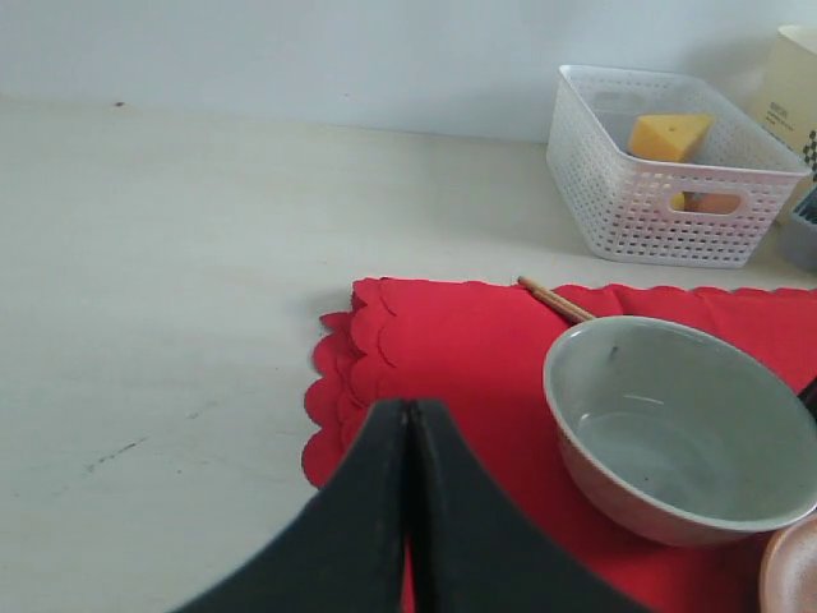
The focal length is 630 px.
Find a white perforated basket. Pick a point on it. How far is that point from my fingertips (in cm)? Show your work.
Where the fingertips would meet: pixel (414, 445), depth ≈ 12.0 cm
White perforated basket: pixel (617, 194), depth ≈ 46.5 cm
Ahead = object depth - fingertip depth = 46.5 - 12.0 = 34.5 cm
Right of the fingertips ≈ 15.4 cm
Down from the fingertips ≈ -9.3 cm
Total distance = √(ahead² + right² + down²) = √(34.5² + 15.4² + (-9.3)²) = 38.9 cm
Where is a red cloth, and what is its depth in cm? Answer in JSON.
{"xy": [466, 345], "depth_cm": 38.8}
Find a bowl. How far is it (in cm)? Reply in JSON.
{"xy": [687, 443], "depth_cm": 34.4}
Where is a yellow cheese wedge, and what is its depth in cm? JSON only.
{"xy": [661, 137], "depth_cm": 51.2}
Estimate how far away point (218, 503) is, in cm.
29.4
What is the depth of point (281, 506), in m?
0.296
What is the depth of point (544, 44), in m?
0.617
